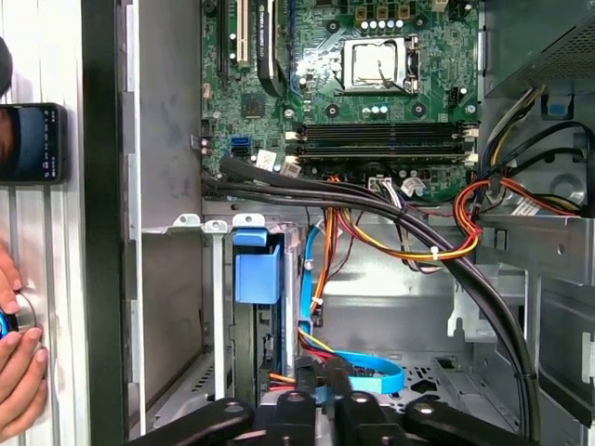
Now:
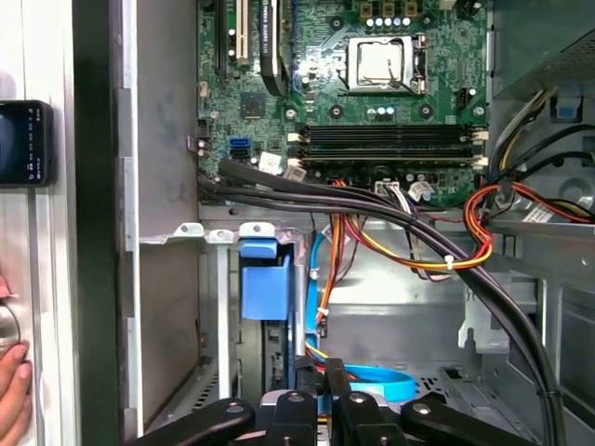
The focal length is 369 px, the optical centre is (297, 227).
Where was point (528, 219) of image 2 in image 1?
[516, 213]
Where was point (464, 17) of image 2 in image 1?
[456, 18]
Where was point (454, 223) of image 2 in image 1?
[444, 217]
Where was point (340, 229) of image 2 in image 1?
[333, 222]
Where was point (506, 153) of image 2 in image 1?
[496, 150]
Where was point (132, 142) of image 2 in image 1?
[135, 140]
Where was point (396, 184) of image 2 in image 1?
[388, 180]
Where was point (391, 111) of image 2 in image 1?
[385, 109]
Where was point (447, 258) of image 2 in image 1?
[433, 249]
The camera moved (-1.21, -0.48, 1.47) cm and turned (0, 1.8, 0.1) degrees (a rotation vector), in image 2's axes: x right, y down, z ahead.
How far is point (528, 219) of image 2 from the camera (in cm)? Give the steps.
Same point in image 1: (516, 213)
Lens distortion: small
Corrected for the turn = (516, 213) rotated by (0, -1.8, -0.1) degrees = (501, 213)
Shift in x = 501 - 528 = -27 px
Pixels from centre = 501 - 297 = 204 px
Depth = (focal length * move right - pixels from centre * move ahead) / shift = (369 * (-1.21) - 204 * 1.47) / (-27) = (-446.49 - 299.88) / (-27) = -746.37 / (-27) = 27.6 cm
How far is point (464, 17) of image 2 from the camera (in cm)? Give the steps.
Same point in image 1: (456, 18)
Lens distortion: small
Corrected for the turn = (456, 18) rotated by (0, -1.8, -0.1) degrees = (442, 20)
Shift in x = 442 - 464 = -22 px
Pixels from centre = 442 - 297 = 145 px
Depth = (focal length * move right - pixels from centre * move ahead) / shift = (369 * (-1.21) - 145 * 1.47) / (-22) = (-446.49 - 213.15) / (-22) = -659.64 / (-22) = 30.0 cm
